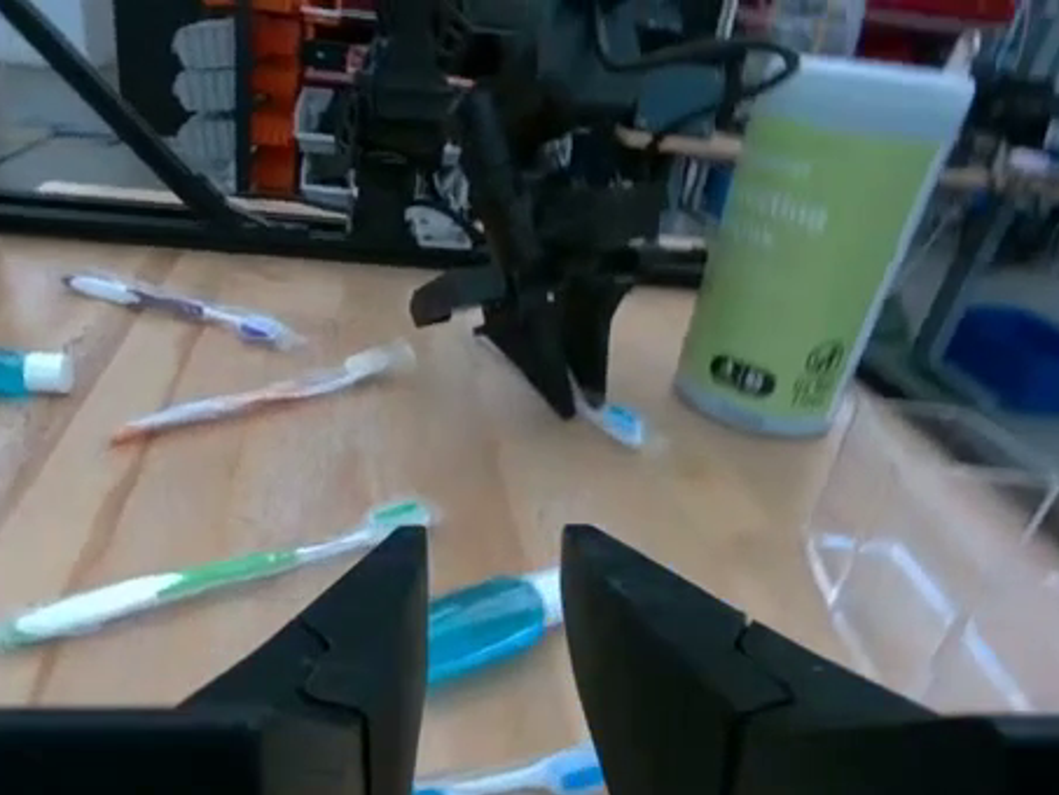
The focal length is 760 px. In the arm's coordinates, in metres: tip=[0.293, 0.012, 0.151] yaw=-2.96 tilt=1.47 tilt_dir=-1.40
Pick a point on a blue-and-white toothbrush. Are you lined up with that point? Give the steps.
Blue-and-white toothbrush: at (564, 775)
Spot straight below the gripper: below the picture
Error right in the picture ≈ 0.050 m
Error up in the picture ≈ 0.081 m
Picture right, in the arm's axes = (cos(yaw), sin(yaw)) = (cos(-2.96), sin(-2.96)) = (-0.984, -0.181)
Picture up, in the arm's axes = (-sin(yaw), cos(yaw)) = (0.181, -0.984)
Move = error right × picture right + error up × picture up = 0.050 × (-0.984, -0.181) + 0.081 × (0.181, -0.984) = (-0.035, -0.089) m
New position = tip + move = (0.293, 0.012) + (-0.035, -0.089) = (0.258, -0.077) m
Length of the move = √((-0.035)² + (-0.089)²) = 0.096 m
Lined up (within 0.02 m)? 0.096 ≥ 0.02, so no
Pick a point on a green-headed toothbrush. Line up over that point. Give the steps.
Green-headed toothbrush: at (80, 611)
Spot straight below the gripper: below the picture
Error right in the picture ≈ -0.128 m
Error up in the picture ≈ 0.135 m
Picture right, in the arm's axes = (cos(yaw), sin(yaw)) = (cos(-2.96), sin(-2.96)) = (-0.984, -0.181)
Picture up, in the arm's axes = (-sin(yaw), cos(yaw)) = (0.181, -0.984)
Move = error right × picture right + error up × picture up = -0.128 × (-0.984, -0.181) + 0.135 × (0.181, -0.984) = (0.150, -0.110) m
New position = tip + move = (0.293, 0.012) + (0.150, -0.110) = (0.443, -0.098) m
Length of the move = √(0.150² + (-0.110)²) = 0.186 m
Lined up already (within 0.02 m)? 0.186 ≥ 0.02, so no
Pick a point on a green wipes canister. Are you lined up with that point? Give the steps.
Green wipes canister: at (854, 127)
Spot straight below the gripper: below the picture
Error right in the picture ≈ 0.211 m
Error up in the picture ≈ 0.329 m
Picture right, in the arm's axes = (cos(yaw), sin(yaw)) = (cos(-2.96), sin(-2.96)) = (-0.984, -0.181)
Picture up, in the arm's axes = (-sin(yaw), cos(yaw)) = (0.181, -0.984)
Move = error right × picture right + error up × picture up = 0.211 × (-0.984, -0.181) + 0.329 × (0.181, -0.984) = (-0.148, -0.362) m
New position = tip + move = (0.293, 0.012) + (-0.148, -0.362) = (0.145, -0.350) m
Length of the move = √((-0.148)² + (-0.362)²) = 0.391 m
Lined up (within 0.02 m)? 0.391 ≥ 0.02, so no
